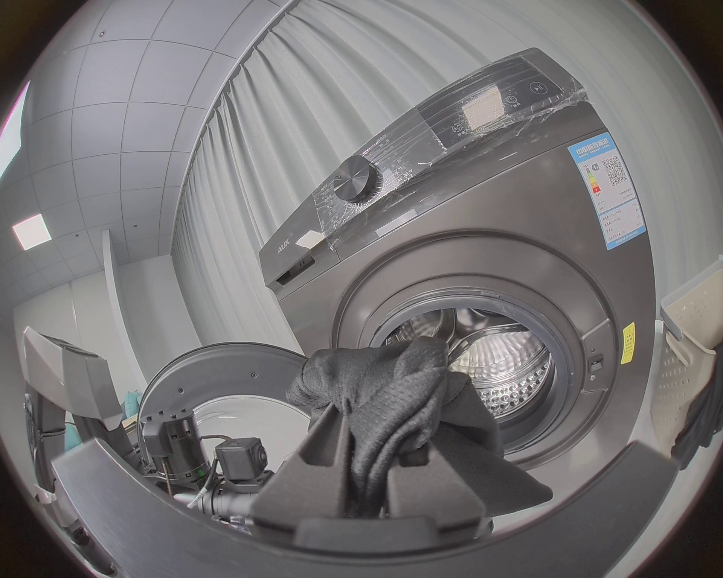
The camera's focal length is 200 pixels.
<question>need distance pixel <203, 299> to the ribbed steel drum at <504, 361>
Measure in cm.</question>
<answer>290.4cm</answer>
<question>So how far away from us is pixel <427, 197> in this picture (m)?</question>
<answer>0.199m</answer>
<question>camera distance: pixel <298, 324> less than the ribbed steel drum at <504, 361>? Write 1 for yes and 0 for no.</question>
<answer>1</answer>
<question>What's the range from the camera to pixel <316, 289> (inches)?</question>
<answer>13.1in</answer>
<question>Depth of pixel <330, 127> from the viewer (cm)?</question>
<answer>75.7cm</answer>
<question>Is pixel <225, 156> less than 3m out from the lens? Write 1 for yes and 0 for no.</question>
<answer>1</answer>
